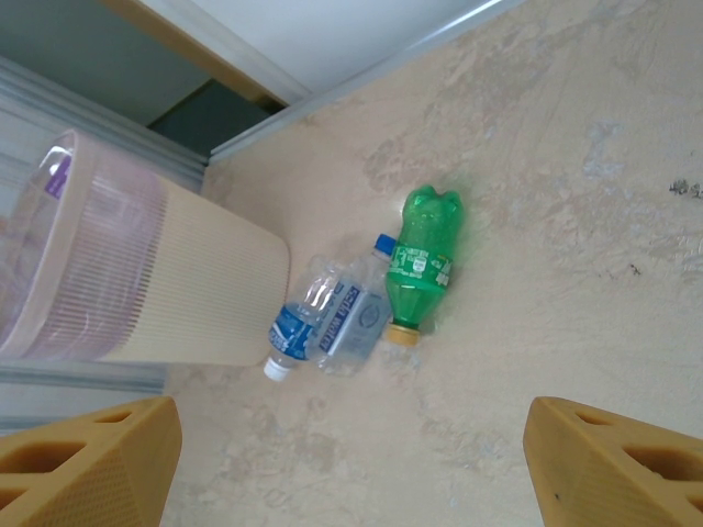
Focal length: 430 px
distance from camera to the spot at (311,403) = 0.531 metres
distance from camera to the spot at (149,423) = 0.082 metres
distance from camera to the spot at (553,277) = 0.382 metres
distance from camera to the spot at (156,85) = 3.091 metres
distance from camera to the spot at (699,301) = 0.308 metres
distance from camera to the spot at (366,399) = 0.479 metres
